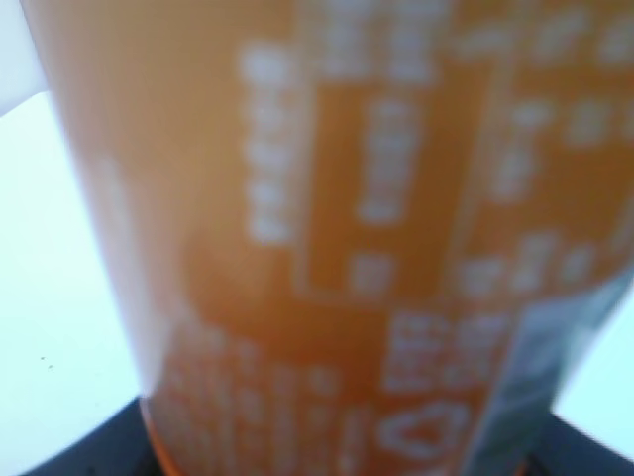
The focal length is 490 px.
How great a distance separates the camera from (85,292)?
0.920 feet

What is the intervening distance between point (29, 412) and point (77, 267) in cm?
10.7

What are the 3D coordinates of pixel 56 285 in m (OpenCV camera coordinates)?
(-0.152, 0.037, 0.287)

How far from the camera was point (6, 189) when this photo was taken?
1.301ft

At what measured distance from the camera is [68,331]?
253mm

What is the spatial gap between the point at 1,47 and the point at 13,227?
15.12 inches

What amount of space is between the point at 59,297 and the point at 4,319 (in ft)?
0.092

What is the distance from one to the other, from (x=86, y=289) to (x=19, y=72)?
49.2 centimetres

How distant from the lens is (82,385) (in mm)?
223

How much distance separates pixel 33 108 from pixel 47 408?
18.32 inches

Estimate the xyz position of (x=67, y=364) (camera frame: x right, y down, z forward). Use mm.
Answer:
(-119, 68, 234)

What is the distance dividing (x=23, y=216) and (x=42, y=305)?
0.387ft

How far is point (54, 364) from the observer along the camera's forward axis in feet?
0.770

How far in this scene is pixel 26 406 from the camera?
21.5 centimetres

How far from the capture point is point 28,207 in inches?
14.57

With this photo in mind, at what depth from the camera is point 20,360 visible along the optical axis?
0.238m

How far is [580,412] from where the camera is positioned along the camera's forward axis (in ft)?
0.644

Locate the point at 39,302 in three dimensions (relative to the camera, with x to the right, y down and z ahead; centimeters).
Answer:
(-15.5, 4.5, 27.4)
